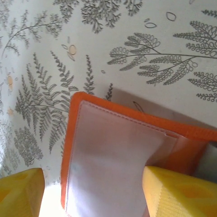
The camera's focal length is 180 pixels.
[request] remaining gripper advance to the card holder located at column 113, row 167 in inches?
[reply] about 0.4 in
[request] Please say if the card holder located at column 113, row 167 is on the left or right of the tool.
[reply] right
